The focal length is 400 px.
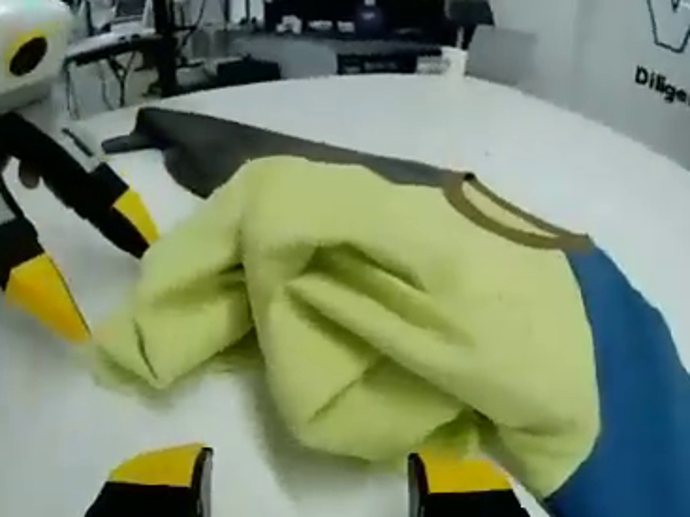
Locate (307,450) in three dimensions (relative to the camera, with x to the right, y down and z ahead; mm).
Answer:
(-13, 74, 140)

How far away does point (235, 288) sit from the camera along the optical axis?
17.0 centimetres

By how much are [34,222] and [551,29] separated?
2.62 m

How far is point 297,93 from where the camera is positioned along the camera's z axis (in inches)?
25.12

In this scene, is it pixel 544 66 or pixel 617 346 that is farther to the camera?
pixel 544 66

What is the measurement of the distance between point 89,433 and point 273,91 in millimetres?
640

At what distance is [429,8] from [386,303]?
3.29m

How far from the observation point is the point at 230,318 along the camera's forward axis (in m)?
0.17

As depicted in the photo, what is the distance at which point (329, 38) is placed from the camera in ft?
7.07

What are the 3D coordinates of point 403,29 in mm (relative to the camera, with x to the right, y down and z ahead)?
(486, -1753, 2682)

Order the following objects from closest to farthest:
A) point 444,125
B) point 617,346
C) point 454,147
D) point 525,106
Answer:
point 617,346 → point 454,147 → point 444,125 → point 525,106

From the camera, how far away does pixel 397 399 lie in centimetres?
13.5

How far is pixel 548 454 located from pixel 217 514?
12.9 cm

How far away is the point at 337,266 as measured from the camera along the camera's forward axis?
0.483 feet

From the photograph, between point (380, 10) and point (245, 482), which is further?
point (380, 10)

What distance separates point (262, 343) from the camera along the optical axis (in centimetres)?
13.8

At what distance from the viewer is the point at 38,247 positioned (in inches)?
5.67

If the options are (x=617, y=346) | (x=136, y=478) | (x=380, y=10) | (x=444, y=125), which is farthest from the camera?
(x=380, y=10)

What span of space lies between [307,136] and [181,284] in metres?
0.32

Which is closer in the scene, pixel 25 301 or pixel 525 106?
pixel 25 301

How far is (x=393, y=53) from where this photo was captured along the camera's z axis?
7.354 ft

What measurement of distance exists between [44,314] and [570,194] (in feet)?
1.46

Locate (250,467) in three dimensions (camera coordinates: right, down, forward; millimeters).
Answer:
(-34, 78, 132)
